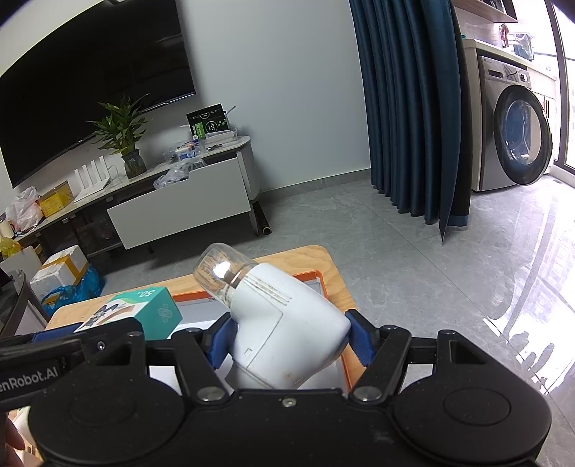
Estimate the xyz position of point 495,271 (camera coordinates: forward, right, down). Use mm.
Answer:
(781, 774, 70)

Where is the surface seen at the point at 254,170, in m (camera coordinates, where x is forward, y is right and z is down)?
(1.227, -0.160, -0.389)

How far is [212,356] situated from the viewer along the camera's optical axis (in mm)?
93

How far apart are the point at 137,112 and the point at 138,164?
0.266 meters

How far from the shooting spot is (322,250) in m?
0.415

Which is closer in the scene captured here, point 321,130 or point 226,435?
point 226,435

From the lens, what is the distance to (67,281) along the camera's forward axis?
0.894m

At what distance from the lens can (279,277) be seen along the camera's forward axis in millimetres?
118

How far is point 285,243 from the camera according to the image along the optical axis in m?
1.191

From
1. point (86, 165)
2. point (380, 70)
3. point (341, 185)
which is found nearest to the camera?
point (380, 70)

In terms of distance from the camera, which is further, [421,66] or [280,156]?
[280,156]

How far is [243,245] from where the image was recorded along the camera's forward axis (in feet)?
4.061

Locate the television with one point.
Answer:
(72, 100)

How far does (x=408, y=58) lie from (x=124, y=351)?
119.5 centimetres

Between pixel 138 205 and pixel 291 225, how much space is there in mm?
729

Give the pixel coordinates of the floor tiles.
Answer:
(532, 287)

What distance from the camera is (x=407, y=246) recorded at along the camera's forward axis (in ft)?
3.308

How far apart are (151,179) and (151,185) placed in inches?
1.09

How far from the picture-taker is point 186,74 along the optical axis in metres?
1.044
